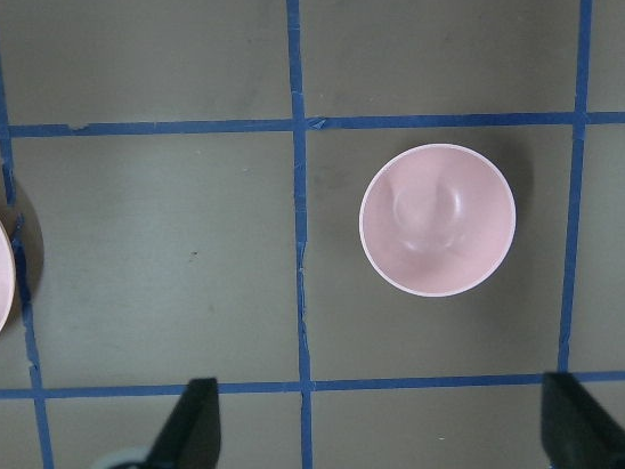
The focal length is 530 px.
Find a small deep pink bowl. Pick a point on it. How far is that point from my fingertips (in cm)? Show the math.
Where the fingertips would meet: pixel (377, 387), depth ≈ 16.0 cm
Small deep pink bowl: pixel (438, 207), depth ≈ 45.0 cm
Forward = object depth - fingertip depth = 45.0 - 16.0 = 29.0 cm
Right of the fingertips ≈ 7.4 cm
Down from the fingertips ≈ -4.9 cm
Straight-line distance = √(forward² + right² + down²) = √(29.0² + 7.4² + (-4.9)²) = 30.3 cm
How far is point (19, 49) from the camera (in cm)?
42.2
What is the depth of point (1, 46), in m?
0.421
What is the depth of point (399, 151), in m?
0.445
